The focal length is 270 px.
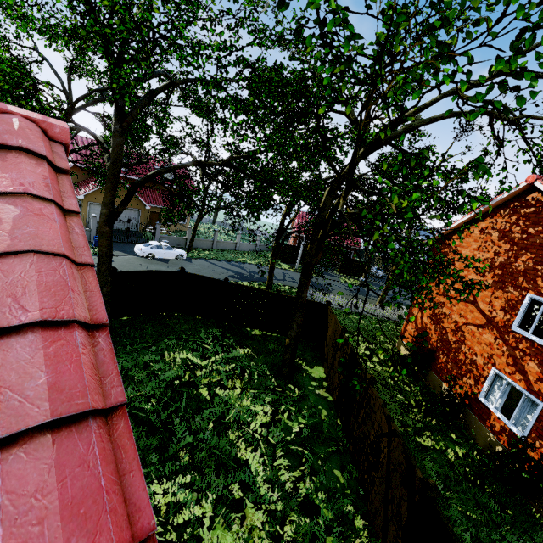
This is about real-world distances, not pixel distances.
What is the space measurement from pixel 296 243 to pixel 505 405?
32649mm

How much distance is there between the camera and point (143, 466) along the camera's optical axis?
6.88 meters

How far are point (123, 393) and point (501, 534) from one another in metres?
10.5

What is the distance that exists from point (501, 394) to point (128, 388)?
13.0 metres

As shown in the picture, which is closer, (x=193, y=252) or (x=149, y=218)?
(x=193, y=252)

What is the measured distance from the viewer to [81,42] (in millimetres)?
11930

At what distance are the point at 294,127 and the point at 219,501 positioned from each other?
10.9 meters

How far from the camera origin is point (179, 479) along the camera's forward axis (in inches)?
265

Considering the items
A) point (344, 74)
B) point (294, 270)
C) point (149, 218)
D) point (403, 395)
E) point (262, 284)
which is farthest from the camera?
point (149, 218)

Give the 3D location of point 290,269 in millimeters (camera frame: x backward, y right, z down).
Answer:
(-33500, 2355, -262)

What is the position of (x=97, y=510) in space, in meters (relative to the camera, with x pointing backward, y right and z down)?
(-0.92, -0.59, 0.81)

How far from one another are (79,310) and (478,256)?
1497cm

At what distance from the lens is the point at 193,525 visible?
19.2ft

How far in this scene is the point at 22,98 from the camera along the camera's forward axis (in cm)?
908

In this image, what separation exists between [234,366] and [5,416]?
455 inches

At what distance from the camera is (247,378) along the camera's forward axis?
427 inches

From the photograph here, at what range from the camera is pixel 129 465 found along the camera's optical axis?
1.11 meters

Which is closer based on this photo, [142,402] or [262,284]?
[142,402]

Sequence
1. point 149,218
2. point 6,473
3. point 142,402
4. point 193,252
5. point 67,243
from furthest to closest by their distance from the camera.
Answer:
point 149,218
point 193,252
point 142,402
point 67,243
point 6,473

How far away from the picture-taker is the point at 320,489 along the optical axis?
716 centimetres

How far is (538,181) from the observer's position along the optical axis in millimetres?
9836

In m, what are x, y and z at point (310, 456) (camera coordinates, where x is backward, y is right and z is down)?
(-7.91, 1.15, 5.38)

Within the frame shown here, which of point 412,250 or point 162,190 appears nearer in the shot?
point 412,250
